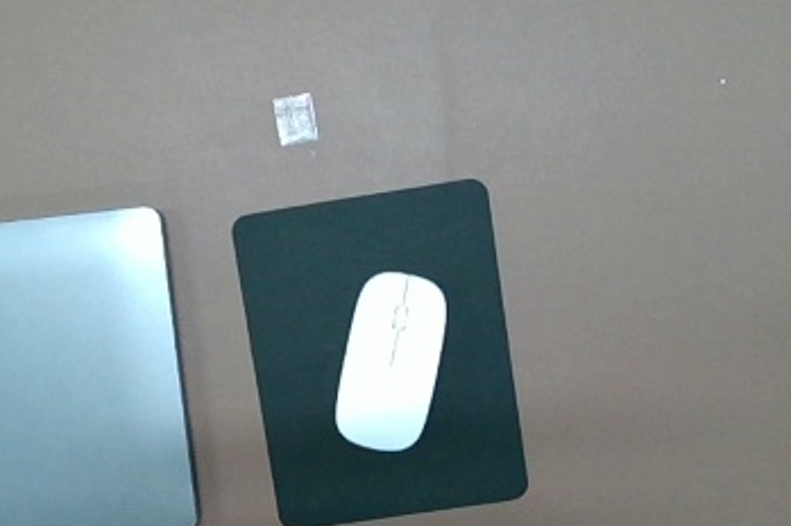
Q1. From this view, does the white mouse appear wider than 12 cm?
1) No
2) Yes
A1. 1)

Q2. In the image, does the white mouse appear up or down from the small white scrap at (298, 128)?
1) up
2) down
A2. 2)

